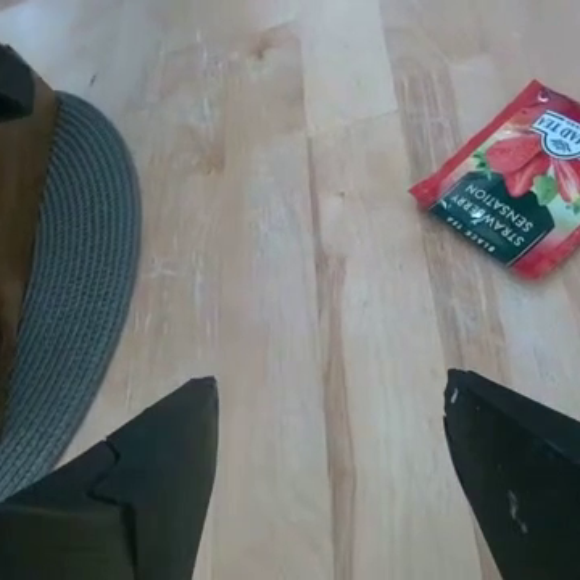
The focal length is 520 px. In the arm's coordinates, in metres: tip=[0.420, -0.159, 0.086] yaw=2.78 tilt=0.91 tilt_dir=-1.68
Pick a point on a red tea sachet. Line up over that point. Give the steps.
Red tea sachet: at (543, 174)
Where the gripper would land: (386, 472)
Gap right in the image ≈ 0.075 m
Gap up in the image ≈ 0.106 m
Image right, in the arm's axes = (cos(yaw), sin(yaw)) = (cos(2.78), sin(2.78)) = (-0.935, 0.354)
Image up, in the arm's axes = (-sin(yaw), cos(yaw)) = (-0.354, -0.935)
Move = gap right × image right + gap up × image up = 0.075 × (-0.935, 0.354) + 0.106 × (-0.354, -0.935) = (-0.108, -0.073) m
Goal = tip + move = (0.420, -0.159) + (-0.108, -0.073) = (0.312, -0.232) m
Distance to move = √((-0.108)² + (-0.073)²) = 0.130 m
Lined up before moving (within 0.02 m)? 0.130 ≥ 0.02, so no
